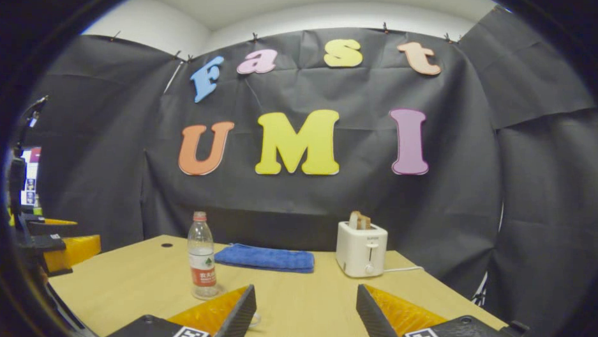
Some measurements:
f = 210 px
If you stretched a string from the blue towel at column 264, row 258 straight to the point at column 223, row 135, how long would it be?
Straight line: 743mm.
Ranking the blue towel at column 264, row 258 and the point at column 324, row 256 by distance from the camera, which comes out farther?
The farther one is the point at column 324, row 256.
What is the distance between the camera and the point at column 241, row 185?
It's roughly 964mm from the lens.
